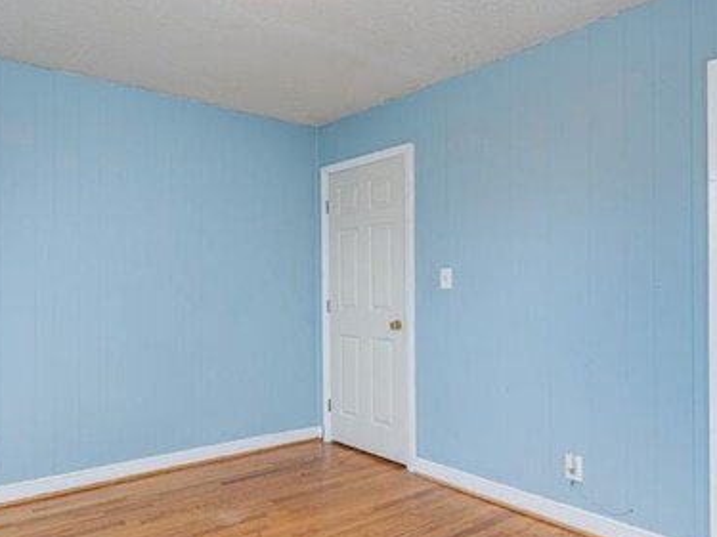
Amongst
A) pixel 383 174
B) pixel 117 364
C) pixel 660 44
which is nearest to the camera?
pixel 660 44

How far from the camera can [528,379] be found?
314 cm

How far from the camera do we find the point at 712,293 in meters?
2.51

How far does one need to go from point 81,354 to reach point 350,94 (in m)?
2.36

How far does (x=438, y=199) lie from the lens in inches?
141

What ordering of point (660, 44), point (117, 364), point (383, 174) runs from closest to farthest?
point (660, 44) → point (117, 364) → point (383, 174)

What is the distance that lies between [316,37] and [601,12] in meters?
1.33

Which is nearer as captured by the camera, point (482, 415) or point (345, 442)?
point (482, 415)

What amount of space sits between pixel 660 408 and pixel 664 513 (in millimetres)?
448

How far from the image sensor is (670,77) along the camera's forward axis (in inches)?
105

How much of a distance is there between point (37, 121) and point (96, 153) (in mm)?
370

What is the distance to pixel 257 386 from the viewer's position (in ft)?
13.2

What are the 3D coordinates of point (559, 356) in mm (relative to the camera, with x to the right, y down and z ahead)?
(990, 445, 3026)

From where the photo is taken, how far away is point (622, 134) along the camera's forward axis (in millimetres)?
2804

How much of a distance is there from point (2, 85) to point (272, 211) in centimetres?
193

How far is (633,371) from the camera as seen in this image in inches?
108

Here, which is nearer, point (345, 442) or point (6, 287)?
point (6, 287)

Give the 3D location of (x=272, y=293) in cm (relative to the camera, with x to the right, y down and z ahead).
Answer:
(-65, 18, 414)

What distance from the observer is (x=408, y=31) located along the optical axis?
2874 mm

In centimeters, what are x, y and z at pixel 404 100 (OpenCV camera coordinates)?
(28, -111, 379)

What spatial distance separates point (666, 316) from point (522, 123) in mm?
1204

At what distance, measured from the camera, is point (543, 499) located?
3046 mm

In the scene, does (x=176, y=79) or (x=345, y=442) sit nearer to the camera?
(x=176, y=79)
